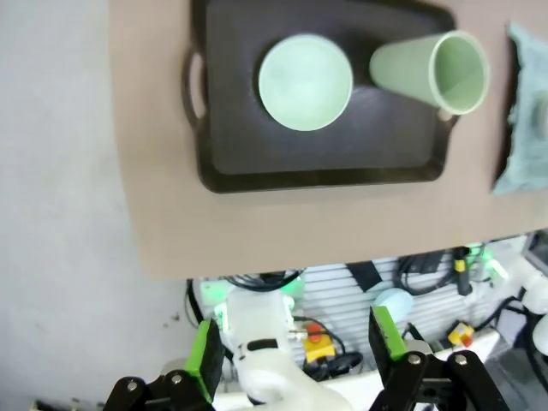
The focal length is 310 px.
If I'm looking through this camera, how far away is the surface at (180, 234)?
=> Estimated at 18.2 inches.
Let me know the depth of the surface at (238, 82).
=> Approximately 15.3 inches.
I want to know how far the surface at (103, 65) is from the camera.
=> It's roughly 37.1 inches from the lens.
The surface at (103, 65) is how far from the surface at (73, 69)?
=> Straight line: 5.1 inches.
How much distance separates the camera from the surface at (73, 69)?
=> Estimated at 36.2 inches.
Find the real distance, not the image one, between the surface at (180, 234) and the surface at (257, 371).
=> Looks like 10.0 inches.
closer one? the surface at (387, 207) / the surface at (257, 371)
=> The surface at (257, 371), by the look of it.
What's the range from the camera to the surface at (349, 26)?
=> That's 15.1 inches.
